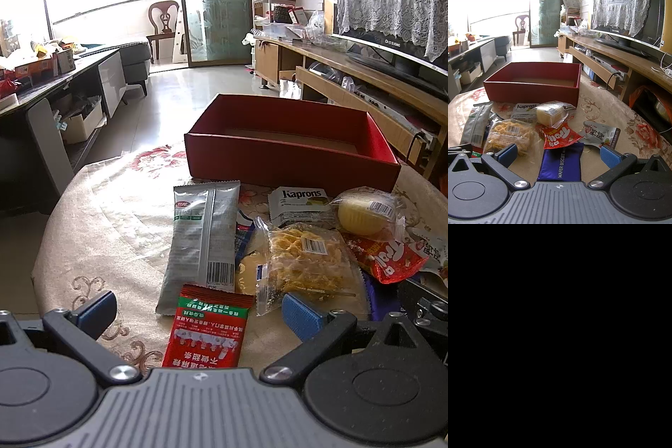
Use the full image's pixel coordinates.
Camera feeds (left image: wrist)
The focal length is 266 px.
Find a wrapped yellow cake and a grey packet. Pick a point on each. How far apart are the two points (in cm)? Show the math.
Wrapped yellow cake: at (365, 213), depth: about 22.2 cm
Grey packet: at (201, 241), depth: about 23.7 cm
Difference across the image: about 16.1 cm
Depth difference = 23.7 - 22.2 = 1.5 cm
Straight-line distance = sqrt(difference across the image^2 + depth difference^2) = sqrt(16.1^2 + 1.5^2) = 16.2 cm
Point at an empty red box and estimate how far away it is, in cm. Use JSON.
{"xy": [290, 160], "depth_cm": 29.4}
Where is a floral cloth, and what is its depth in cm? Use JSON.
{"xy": [112, 213], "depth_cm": 32.3}
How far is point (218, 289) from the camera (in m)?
0.220
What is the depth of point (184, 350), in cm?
18.4
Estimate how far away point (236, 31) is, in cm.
213.4
